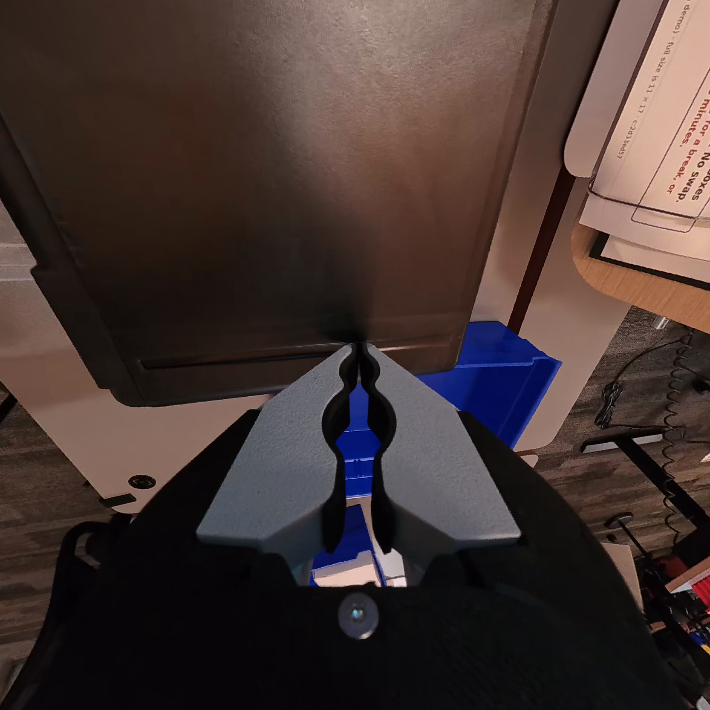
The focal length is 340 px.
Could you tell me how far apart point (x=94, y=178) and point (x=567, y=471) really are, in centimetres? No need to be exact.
274 cm
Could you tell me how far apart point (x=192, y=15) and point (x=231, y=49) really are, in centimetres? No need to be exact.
1 cm
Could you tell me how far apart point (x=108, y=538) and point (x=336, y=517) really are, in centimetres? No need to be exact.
131 cm
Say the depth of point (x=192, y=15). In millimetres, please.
88 mm
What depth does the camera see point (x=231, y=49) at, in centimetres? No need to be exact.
9 cm
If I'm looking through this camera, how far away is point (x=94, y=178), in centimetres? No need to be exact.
10 cm
